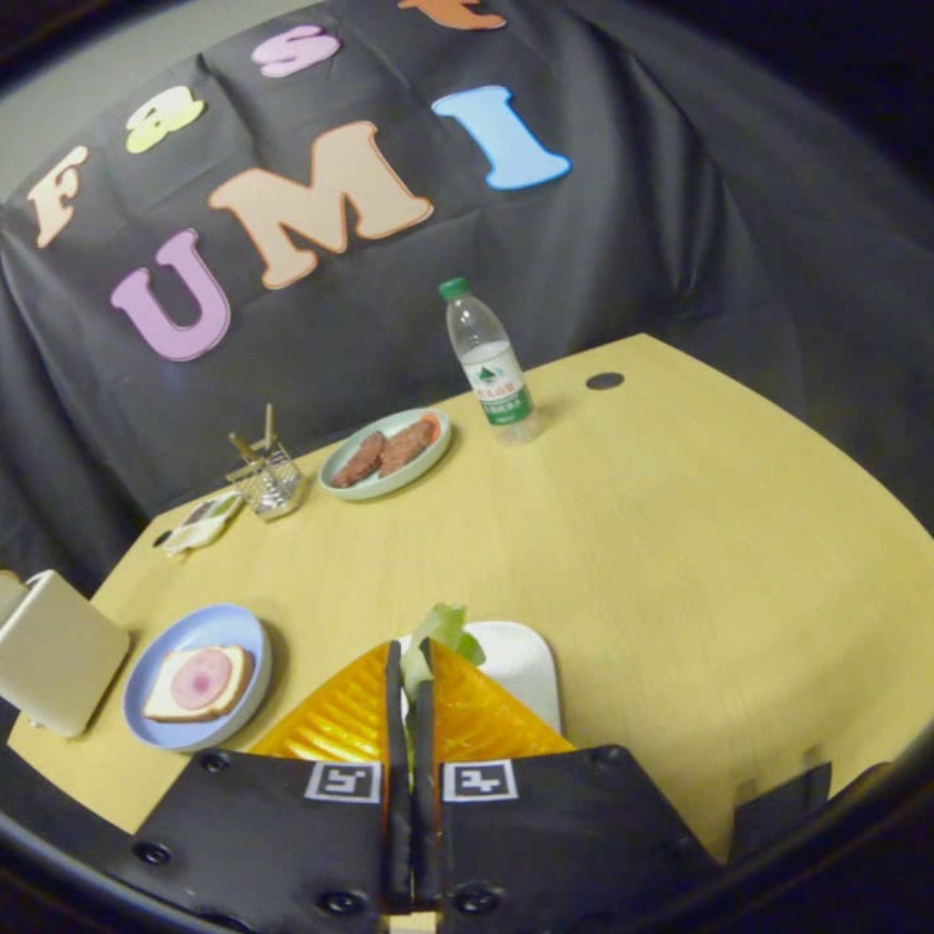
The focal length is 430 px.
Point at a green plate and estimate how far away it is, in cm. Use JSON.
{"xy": [427, 458], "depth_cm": 55.6}
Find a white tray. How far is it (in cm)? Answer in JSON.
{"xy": [522, 664], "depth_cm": 25.8}
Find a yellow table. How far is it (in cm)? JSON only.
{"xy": [680, 545], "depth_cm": 29.1}
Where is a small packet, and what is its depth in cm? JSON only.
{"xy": [203, 519], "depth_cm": 73.4}
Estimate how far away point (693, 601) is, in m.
0.24
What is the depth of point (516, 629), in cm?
28.6
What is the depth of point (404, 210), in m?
0.66
